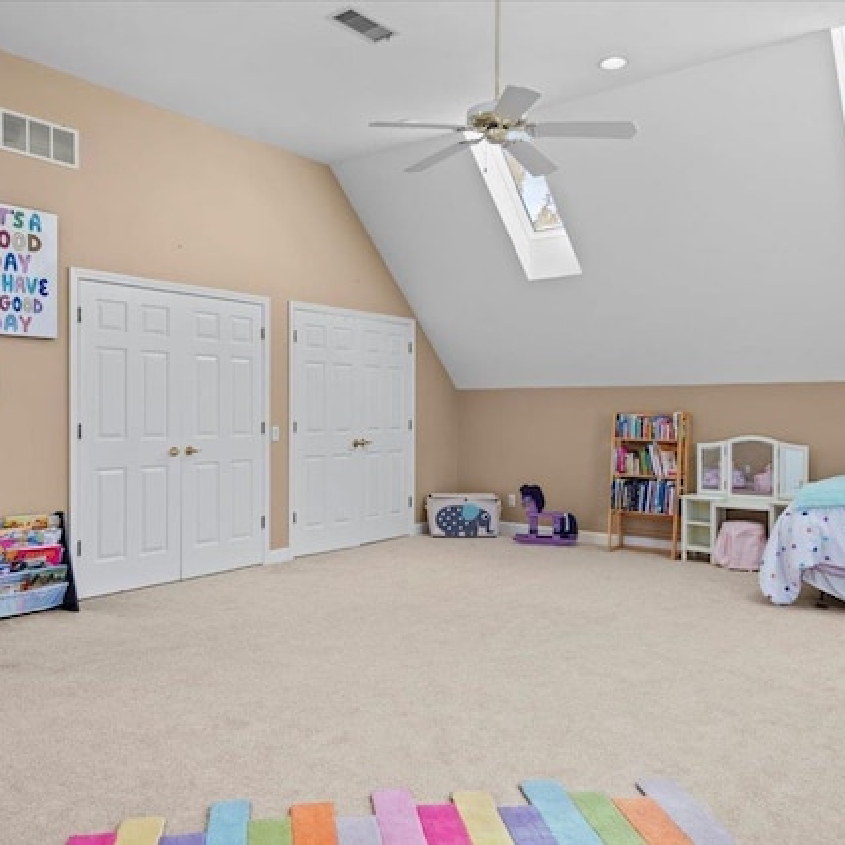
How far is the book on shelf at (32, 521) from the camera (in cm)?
480.9
